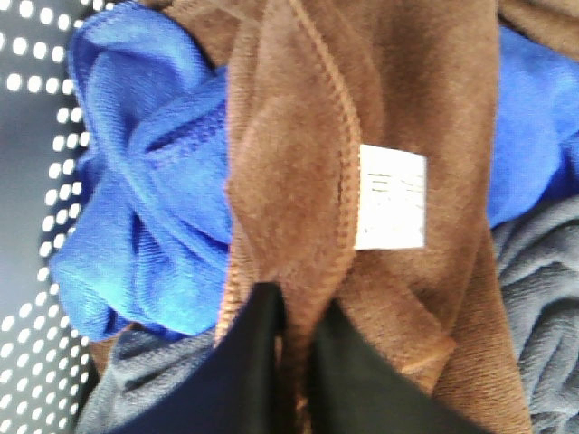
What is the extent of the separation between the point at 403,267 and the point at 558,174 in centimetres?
9.9

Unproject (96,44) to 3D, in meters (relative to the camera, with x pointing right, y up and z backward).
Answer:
(-0.064, 0.051, -0.150)

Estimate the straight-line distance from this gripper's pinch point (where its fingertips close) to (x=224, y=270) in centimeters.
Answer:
4.9

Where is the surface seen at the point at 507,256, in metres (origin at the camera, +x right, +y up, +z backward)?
(0.088, -0.024, -0.180)

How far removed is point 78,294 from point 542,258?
0.177 m

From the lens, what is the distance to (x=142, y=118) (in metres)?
0.148

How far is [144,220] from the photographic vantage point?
0.158 meters

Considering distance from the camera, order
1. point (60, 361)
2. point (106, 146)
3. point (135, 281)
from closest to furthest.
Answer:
point (106, 146) < point (135, 281) < point (60, 361)

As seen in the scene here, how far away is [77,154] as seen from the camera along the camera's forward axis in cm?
16.9

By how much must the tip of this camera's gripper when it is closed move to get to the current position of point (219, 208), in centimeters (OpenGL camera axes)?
(-2.3, 2.8, -2.7)

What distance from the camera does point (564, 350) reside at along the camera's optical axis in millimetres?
168

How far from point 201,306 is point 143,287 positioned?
24 millimetres

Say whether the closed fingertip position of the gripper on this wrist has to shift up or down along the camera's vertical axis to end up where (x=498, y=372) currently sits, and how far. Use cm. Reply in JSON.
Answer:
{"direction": "down", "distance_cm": 3.0}

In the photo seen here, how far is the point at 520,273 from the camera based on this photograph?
0.177 meters

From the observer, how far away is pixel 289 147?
11.6 centimetres

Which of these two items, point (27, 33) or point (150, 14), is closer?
point (27, 33)

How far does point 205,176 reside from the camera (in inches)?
5.62

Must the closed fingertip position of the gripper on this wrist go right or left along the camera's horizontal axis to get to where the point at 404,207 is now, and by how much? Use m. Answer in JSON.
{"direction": "right", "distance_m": 0.031}

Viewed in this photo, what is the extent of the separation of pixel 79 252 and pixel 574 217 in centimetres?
18.9

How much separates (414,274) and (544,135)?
76mm

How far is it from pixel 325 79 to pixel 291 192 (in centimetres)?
2.9

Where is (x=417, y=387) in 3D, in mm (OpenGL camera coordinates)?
(21, -30, -72)

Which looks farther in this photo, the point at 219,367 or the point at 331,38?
the point at 331,38

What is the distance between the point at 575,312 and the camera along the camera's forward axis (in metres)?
0.173

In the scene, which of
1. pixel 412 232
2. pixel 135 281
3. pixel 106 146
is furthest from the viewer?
pixel 135 281

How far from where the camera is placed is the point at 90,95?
143 millimetres
